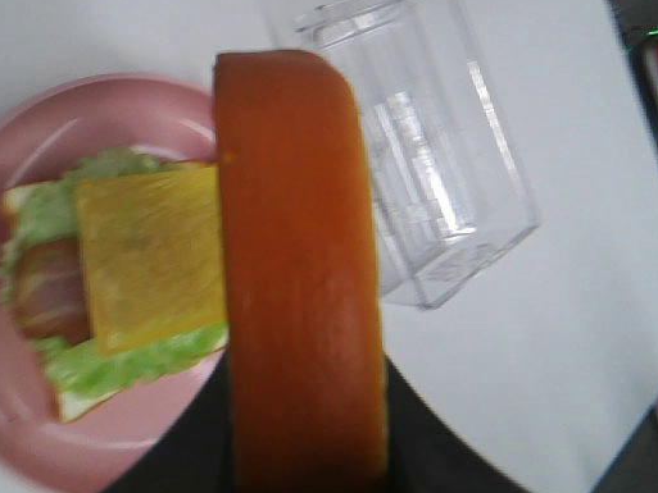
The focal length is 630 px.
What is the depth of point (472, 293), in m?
0.491
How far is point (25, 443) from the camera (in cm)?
28.8
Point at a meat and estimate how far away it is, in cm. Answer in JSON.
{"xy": [50, 295], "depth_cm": 27.9}
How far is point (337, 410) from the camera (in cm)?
7.3
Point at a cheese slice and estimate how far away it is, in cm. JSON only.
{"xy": [150, 227], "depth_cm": 30.3}
